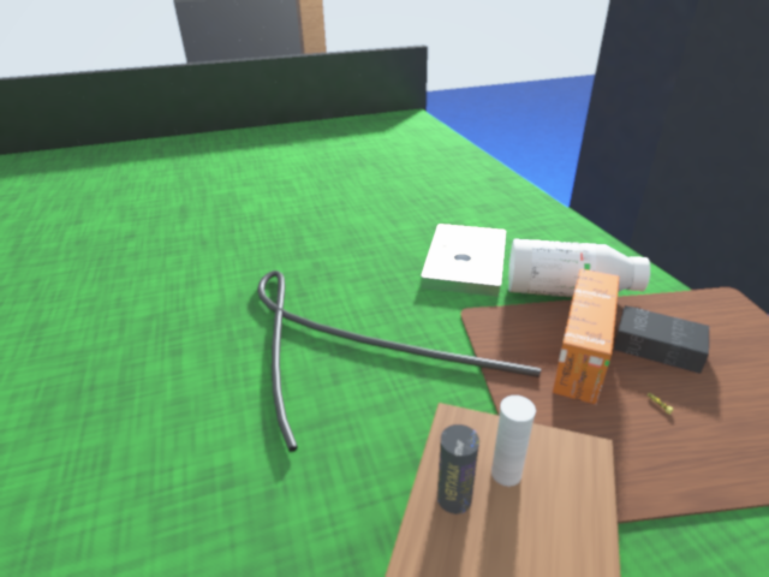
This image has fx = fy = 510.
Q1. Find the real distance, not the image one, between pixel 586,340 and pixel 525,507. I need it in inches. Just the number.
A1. 5

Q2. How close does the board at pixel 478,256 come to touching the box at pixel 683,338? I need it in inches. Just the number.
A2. 4

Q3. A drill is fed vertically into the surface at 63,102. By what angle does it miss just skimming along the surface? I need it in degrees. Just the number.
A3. 0

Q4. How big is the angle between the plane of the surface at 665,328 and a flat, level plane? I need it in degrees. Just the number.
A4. 0

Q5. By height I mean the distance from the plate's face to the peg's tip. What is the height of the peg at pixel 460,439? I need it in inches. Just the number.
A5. 2

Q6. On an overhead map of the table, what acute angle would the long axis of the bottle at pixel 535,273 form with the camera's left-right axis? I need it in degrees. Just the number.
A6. 10

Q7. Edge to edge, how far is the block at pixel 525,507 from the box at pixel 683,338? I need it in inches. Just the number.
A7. 5

